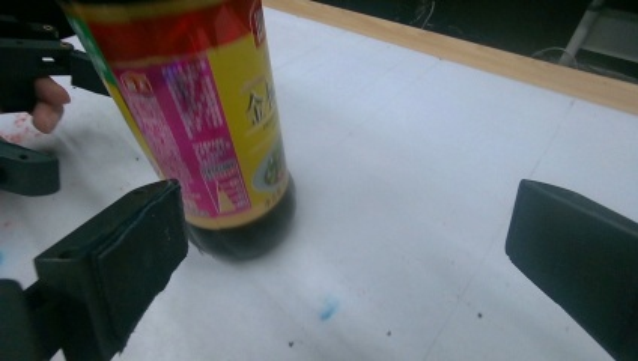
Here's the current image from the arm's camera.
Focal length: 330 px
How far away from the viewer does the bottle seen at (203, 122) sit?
113 mm.
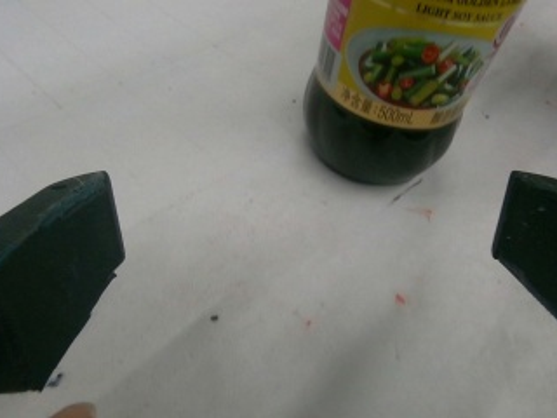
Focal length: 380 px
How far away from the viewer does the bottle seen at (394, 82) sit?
122 mm.
